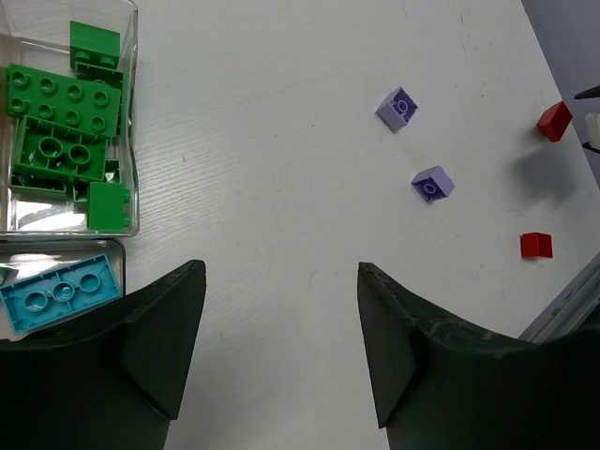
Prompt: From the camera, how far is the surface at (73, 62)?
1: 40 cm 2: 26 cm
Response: 2

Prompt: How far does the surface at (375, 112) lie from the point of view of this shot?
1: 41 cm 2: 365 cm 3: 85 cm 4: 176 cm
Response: 1

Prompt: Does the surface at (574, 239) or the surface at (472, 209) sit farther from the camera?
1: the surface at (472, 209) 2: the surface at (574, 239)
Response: 2

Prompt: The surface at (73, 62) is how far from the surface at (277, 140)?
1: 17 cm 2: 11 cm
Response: 1

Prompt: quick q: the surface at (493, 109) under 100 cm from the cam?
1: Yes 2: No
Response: 1

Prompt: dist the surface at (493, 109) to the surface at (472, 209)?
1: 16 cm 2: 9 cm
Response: 1

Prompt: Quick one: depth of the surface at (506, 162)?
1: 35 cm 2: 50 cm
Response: 2

